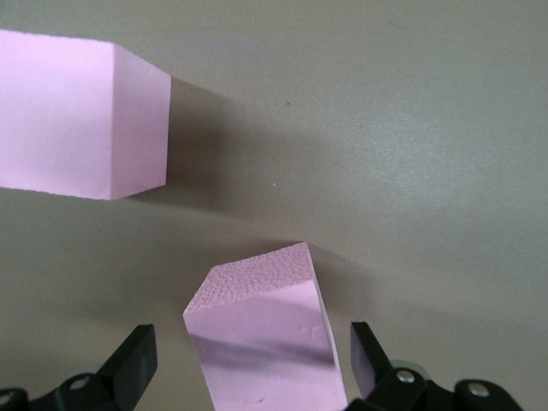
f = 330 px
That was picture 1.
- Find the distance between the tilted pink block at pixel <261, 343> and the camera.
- 14.1 centimetres
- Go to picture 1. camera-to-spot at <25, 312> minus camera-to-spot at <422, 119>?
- 2.9 centimetres
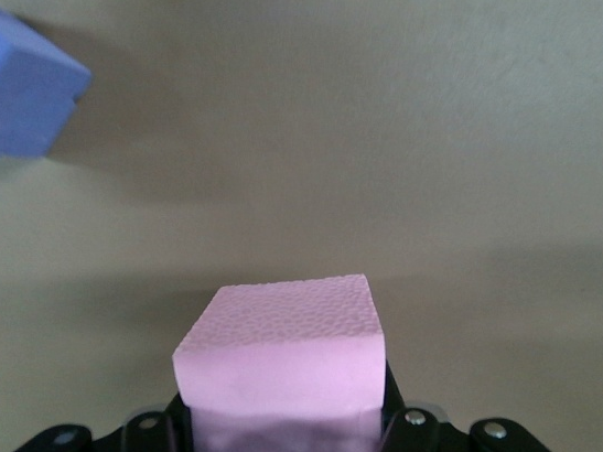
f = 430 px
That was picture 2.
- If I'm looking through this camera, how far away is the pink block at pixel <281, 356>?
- 12.4 centimetres
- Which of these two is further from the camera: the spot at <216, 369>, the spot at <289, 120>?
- The spot at <289, 120>
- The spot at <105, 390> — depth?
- 26.6 centimetres
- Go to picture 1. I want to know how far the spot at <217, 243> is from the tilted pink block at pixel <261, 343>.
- 7.5 centimetres
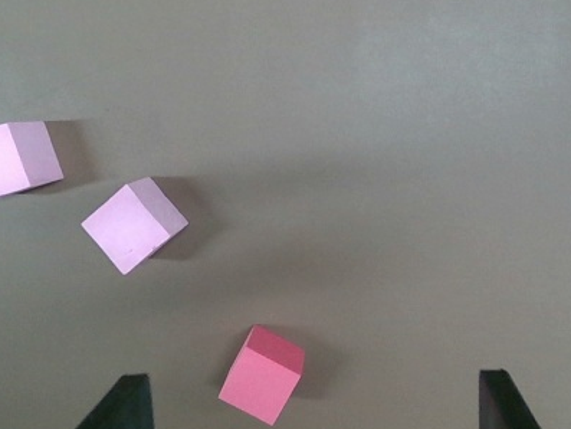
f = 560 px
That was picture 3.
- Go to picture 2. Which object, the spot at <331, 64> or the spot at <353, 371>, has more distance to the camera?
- The spot at <331, 64>
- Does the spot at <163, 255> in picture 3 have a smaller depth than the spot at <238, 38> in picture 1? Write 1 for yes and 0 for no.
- 0
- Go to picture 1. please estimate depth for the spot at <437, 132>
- 18.4 centimetres
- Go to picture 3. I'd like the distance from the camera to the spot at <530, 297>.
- 55.7 centimetres
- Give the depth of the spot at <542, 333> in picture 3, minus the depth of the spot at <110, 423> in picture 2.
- 29.4 centimetres
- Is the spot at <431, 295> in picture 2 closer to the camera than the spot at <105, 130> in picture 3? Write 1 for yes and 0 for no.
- 1
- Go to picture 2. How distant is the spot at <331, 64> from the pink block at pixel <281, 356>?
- 16.7 centimetres
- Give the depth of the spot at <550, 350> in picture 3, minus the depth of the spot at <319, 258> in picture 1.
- 36.6 centimetres
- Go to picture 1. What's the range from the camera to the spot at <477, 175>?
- 18.6 centimetres
